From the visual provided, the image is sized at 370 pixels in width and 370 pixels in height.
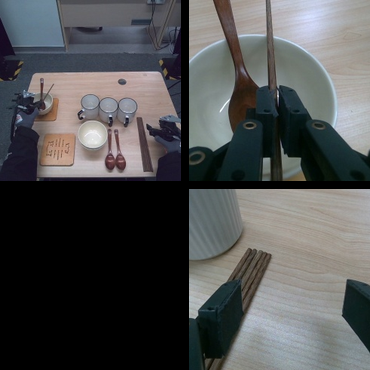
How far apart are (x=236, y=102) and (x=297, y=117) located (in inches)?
2.97

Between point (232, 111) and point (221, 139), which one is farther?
point (221, 139)

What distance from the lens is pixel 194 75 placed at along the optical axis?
12.9cm

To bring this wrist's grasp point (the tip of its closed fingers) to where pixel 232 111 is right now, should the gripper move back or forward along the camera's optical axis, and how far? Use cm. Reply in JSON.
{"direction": "forward", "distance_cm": 2.2}

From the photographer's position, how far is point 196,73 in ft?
0.428

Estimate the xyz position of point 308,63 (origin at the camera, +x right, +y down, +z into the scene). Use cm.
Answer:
(2.4, -2.3, 14.6)

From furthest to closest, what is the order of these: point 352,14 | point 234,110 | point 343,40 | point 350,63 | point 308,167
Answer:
point 352,14
point 343,40
point 350,63
point 234,110
point 308,167

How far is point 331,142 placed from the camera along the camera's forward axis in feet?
0.208

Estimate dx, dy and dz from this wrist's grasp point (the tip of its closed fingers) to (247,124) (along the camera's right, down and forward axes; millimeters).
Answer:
(-8, 8, -42)

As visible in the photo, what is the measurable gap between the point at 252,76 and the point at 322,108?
0.079 meters

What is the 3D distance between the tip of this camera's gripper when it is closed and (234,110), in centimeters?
3.9

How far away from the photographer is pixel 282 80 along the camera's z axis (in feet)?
0.562

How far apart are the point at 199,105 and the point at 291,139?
95 mm

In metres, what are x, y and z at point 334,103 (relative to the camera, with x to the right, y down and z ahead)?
(0.038, 0.009, 0.121)

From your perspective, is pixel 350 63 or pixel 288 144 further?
pixel 350 63

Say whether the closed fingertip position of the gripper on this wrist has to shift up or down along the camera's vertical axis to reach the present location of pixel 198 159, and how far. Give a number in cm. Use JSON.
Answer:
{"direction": "down", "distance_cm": 1.6}

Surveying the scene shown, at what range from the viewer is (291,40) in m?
0.251

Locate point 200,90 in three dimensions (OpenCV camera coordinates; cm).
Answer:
(-7.0, 0.0, 13.8)

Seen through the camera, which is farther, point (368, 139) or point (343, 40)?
point (343, 40)

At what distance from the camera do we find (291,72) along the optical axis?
161 millimetres

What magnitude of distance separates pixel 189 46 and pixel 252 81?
14.3 cm

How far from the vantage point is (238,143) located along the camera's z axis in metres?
0.058

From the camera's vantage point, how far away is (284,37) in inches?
9.95

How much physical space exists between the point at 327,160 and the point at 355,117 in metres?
0.158

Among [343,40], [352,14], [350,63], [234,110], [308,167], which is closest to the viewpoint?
[308,167]

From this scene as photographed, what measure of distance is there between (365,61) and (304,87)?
0.443ft

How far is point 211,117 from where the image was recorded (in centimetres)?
15.2
